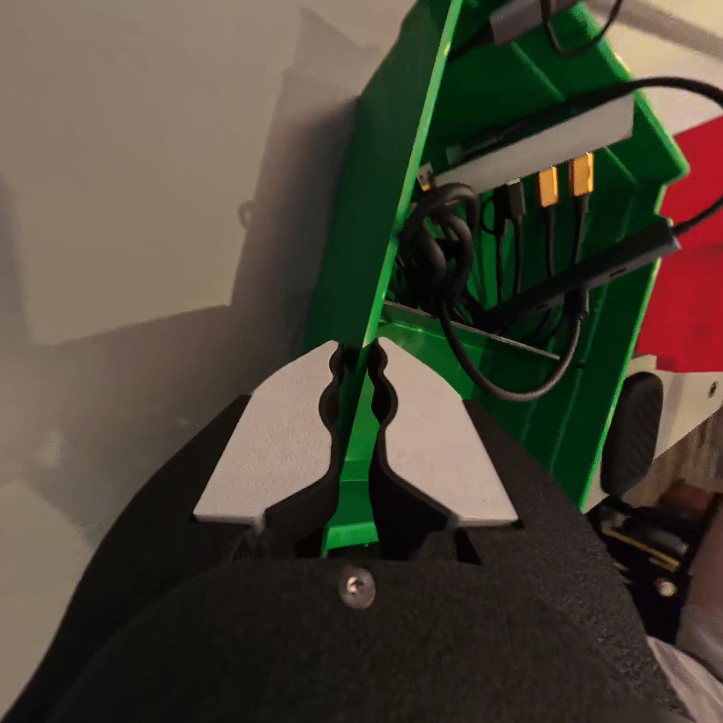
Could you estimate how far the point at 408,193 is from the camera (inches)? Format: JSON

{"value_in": 4.8}

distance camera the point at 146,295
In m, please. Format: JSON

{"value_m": 0.167}

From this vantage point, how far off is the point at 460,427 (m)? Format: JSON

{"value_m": 0.084}

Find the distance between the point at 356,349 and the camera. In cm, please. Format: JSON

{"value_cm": 13.0}

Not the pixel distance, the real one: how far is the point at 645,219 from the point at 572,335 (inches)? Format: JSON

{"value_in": 4.3}

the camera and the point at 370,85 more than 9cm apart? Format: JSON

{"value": true}

